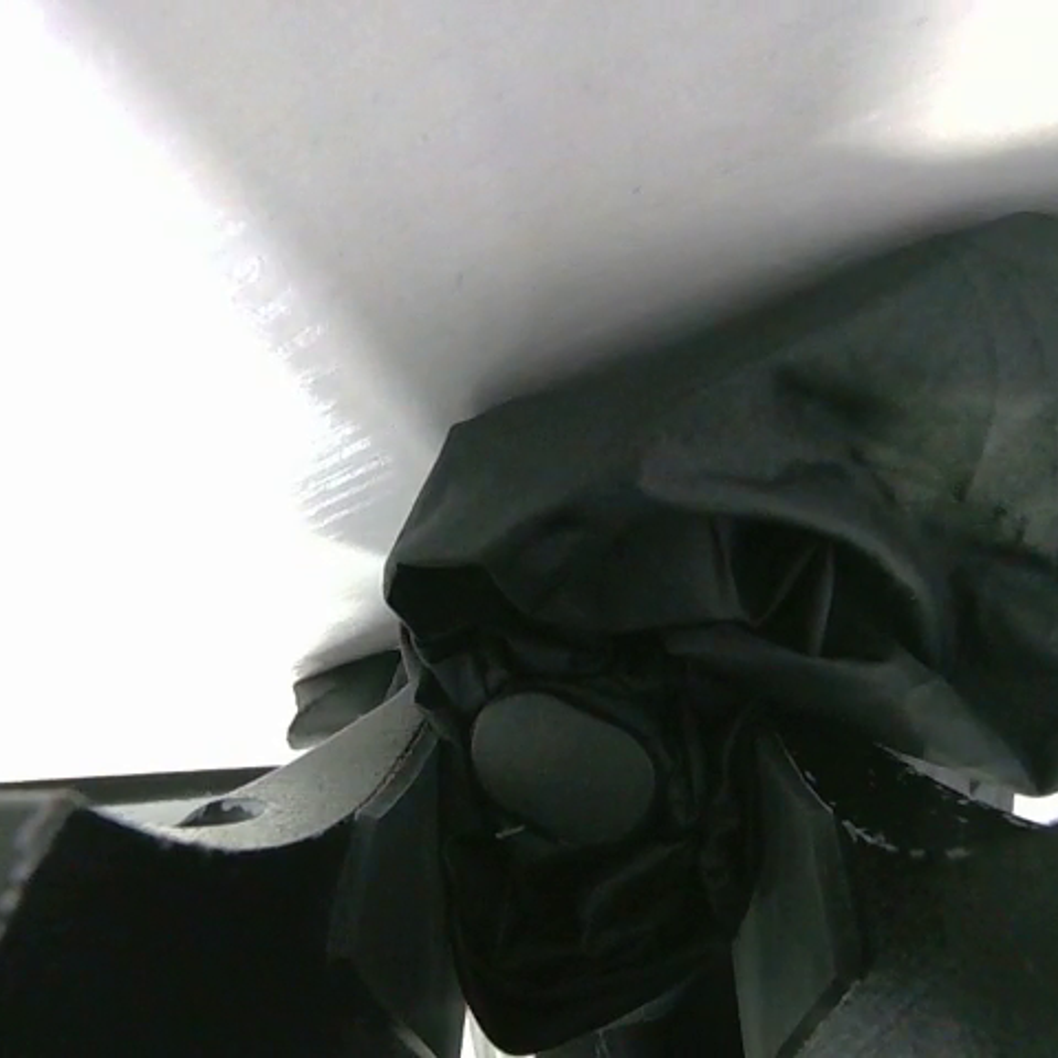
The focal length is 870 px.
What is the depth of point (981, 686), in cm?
11.5
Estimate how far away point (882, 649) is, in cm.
10.9
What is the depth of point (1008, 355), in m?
0.097
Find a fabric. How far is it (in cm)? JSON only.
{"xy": [829, 508], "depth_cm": 9.9}
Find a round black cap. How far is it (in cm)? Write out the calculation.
Pixel: (560, 768)
Edge pixels: (473, 728), (646, 814)
Apparent size = sqrt((646 - 473)^2 + (814 - 728)^2) = 193 px
Real size ≈ 2.2 cm
Depth = focal length * real size / apparent size = 870 * 2.2 / 193 = 9.9 cm
